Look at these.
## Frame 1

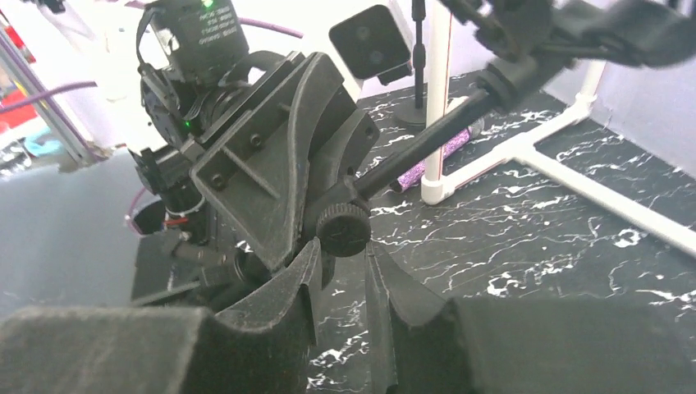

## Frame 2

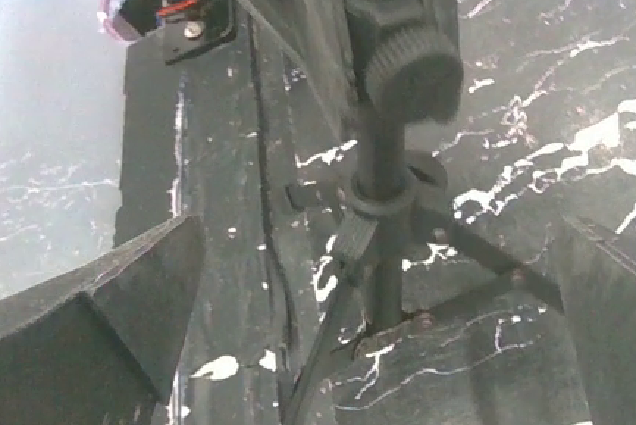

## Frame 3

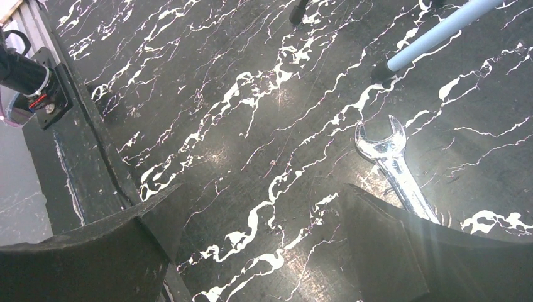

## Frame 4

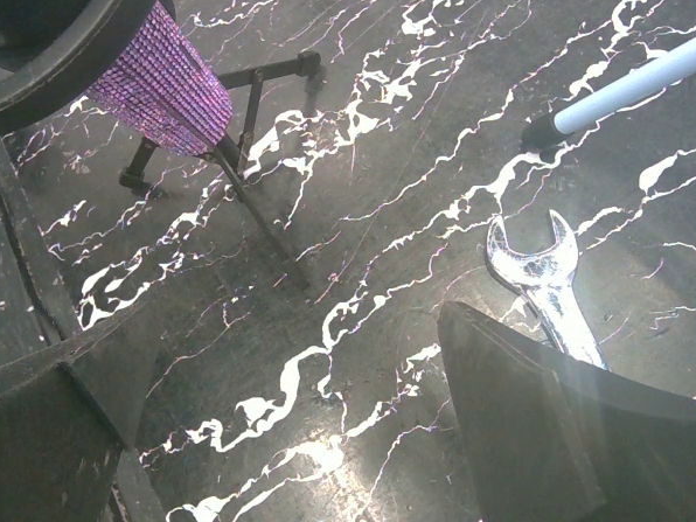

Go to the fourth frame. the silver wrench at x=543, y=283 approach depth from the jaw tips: 0.076 meters
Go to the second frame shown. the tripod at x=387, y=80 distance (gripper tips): 0.035 meters
